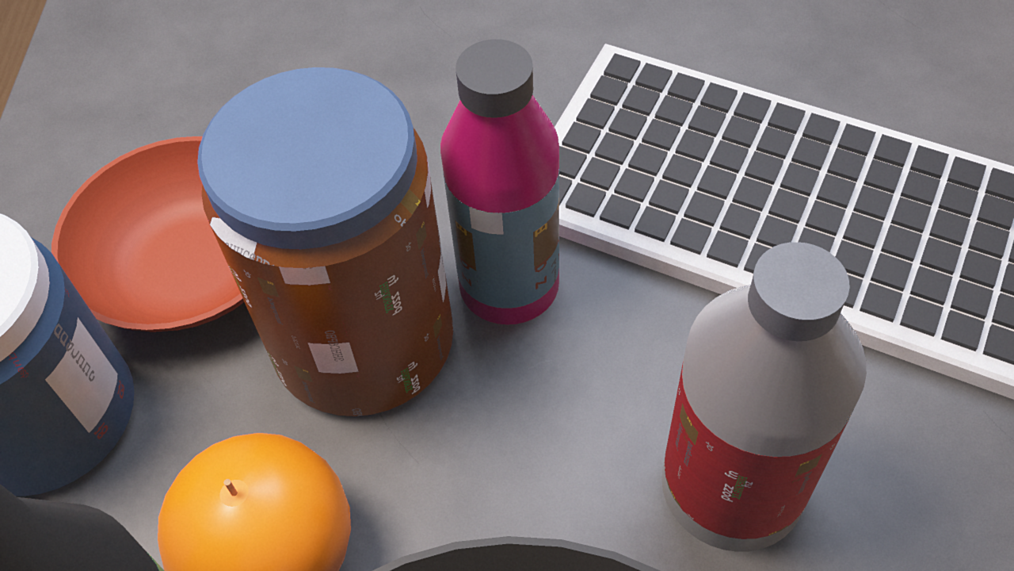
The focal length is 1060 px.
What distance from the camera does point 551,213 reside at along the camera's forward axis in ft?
1.53

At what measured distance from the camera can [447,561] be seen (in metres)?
0.41

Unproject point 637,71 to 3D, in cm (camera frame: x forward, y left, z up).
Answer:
(59.4, -7.3, 12.0)

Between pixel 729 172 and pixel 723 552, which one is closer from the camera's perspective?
pixel 723 552

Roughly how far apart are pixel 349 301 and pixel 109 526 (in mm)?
131

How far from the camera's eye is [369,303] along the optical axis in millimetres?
418

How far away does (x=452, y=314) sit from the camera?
52.5cm

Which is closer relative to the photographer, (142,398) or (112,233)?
(142,398)

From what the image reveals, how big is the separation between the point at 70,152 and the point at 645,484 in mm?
370

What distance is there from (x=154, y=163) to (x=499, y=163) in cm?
22.4

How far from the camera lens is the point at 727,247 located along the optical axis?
52.0 centimetres

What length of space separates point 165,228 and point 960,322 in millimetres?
399

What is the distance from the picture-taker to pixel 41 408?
0.43m

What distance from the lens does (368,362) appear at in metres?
0.45

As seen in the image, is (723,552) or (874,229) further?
(874,229)

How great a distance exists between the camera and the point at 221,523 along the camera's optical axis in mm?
395

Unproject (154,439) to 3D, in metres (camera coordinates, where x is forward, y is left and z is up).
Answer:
(0.493, 0.164, -0.072)

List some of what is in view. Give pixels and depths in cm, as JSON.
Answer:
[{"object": "jar", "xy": [331, 236], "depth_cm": 38.3}, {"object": "bottle", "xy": [502, 186], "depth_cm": 43.3}]
